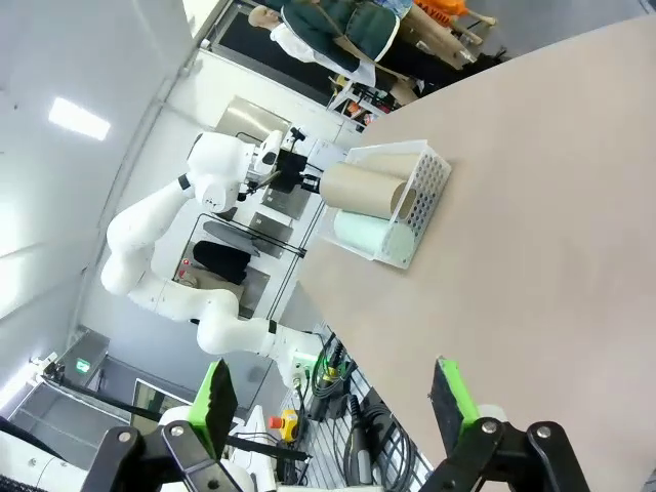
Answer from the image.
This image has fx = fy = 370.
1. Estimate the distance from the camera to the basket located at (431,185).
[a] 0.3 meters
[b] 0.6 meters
[b] 0.6 meters
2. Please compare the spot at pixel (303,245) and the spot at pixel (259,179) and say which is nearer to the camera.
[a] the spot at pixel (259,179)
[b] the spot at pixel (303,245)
[a] the spot at pixel (259,179)
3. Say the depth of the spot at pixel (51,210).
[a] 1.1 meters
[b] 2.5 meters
[b] 2.5 meters
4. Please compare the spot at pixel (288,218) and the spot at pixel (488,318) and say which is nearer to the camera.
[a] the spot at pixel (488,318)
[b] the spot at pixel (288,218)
[a] the spot at pixel (488,318)
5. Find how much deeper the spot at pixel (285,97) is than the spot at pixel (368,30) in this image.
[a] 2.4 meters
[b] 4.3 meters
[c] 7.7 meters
[a] 2.4 meters
